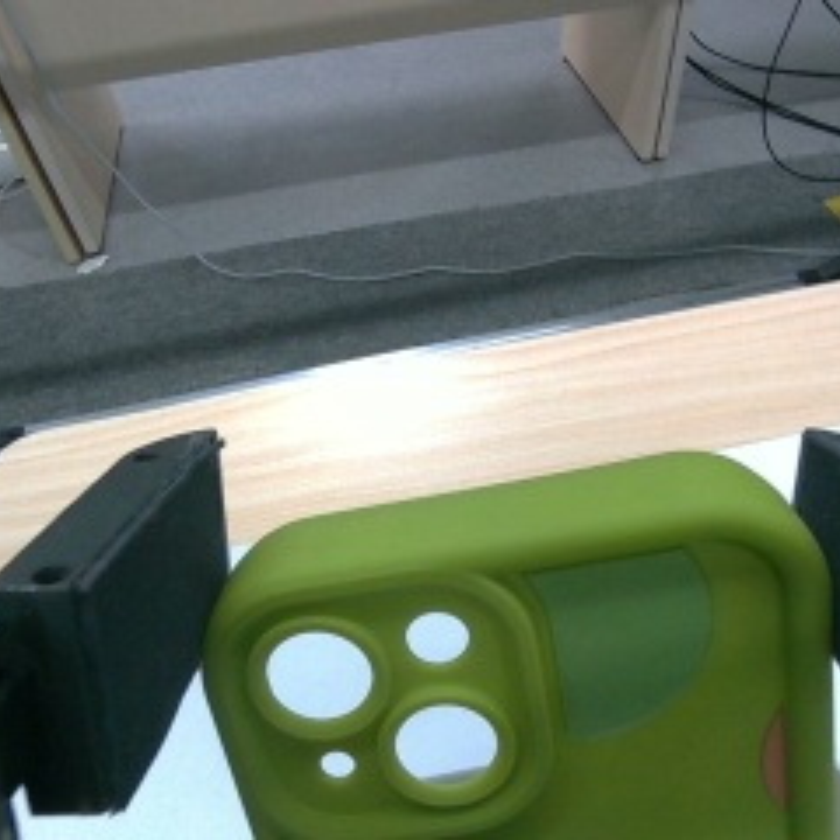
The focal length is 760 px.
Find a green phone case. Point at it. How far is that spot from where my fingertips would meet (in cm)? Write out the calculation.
Where the fingertips would meet: at (507, 471), depth: about 11.4 cm
Green phone case: at (565, 624), depth: about 8.6 cm
Ahead = object depth - fingertip depth = 8.6 - 11.4 = -2.8 cm
Right of the fingertips: about 0.4 cm
Down from the fingertips: about 1.6 cm
Total distance = sqrt(ahead^2 + right^2 + down^2) = sqrt((-2.8)^2 + 0.4^2 + 1.6^2) = 3.2 cm
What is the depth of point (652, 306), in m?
1.342
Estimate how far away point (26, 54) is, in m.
1.268
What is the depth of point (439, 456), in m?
0.322
